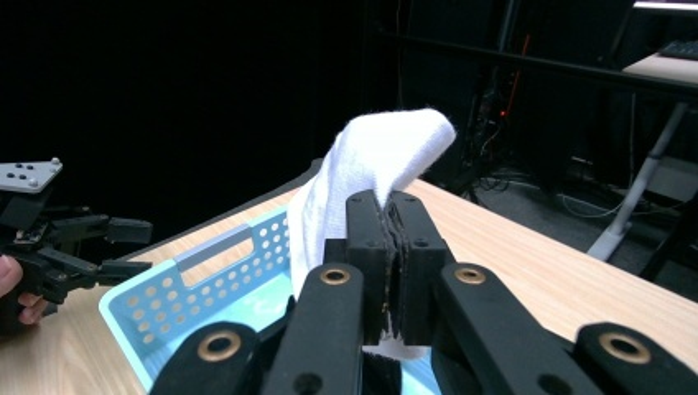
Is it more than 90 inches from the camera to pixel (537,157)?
no
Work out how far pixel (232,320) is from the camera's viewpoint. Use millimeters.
368 millimeters
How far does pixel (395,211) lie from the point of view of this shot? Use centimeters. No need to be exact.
10 centimeters
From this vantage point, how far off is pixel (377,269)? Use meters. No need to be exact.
0.08 meters
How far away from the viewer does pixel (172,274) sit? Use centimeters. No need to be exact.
32 centimeters
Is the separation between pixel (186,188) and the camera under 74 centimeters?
no
